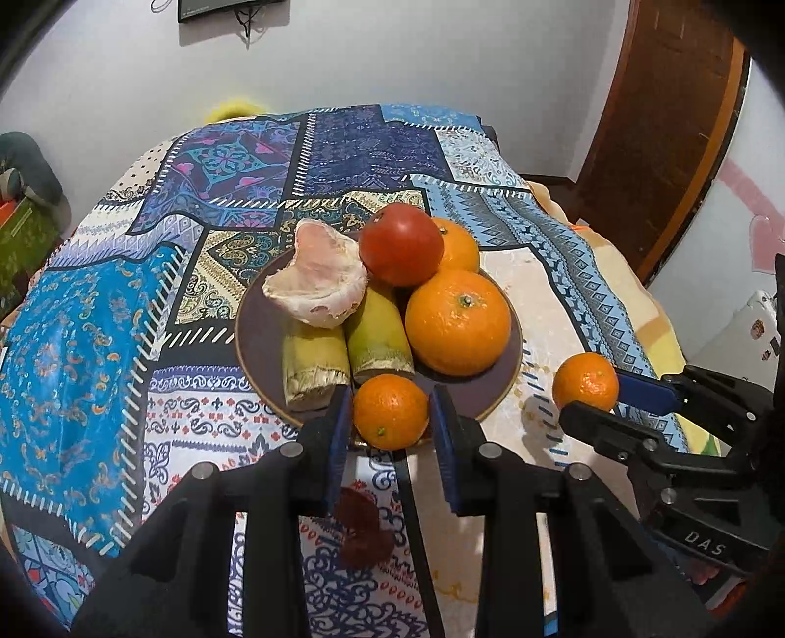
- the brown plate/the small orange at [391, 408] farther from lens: The brown plate
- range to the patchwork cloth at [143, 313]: 17.1 centimetres
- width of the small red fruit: 4.5 centimetres
